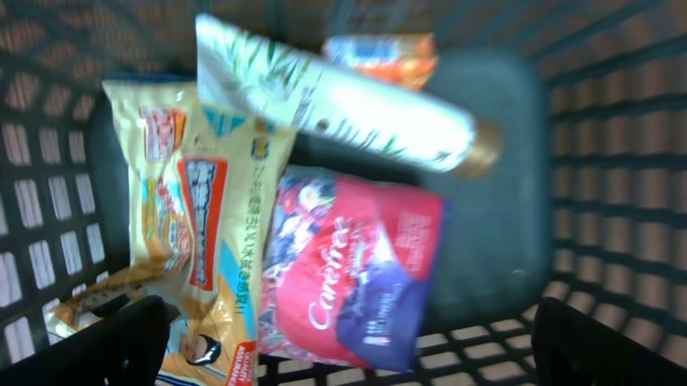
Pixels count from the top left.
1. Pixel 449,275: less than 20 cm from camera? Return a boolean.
false
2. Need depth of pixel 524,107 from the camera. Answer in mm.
303 mm
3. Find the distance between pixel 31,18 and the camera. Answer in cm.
16.0 cm
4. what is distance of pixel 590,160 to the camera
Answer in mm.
266 mm
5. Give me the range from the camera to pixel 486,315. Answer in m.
0.312 m
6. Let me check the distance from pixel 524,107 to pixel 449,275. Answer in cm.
16.1 cm
